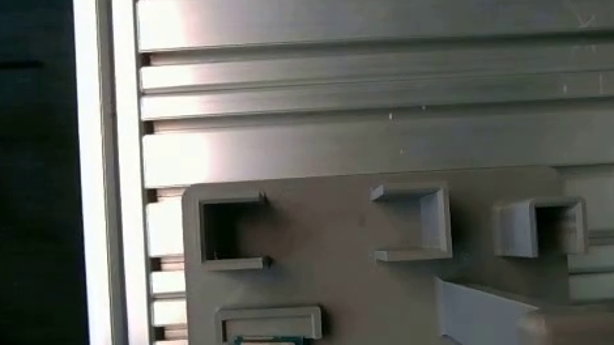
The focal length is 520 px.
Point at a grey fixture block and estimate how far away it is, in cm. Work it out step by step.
Location: (533, 226)
Opposite edges: (494, 231), (586, 223)
Size in the image = sqrt((586 - 494)^2 + (231 - 223)^2) = 92 px
Real size ≈ 4.7 cm
Distance = focal length * real size / size in the image = 520 * 4.7 / 92 = 26.6 cm
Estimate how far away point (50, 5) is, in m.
1.16
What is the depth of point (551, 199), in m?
0.26
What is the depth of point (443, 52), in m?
0.30
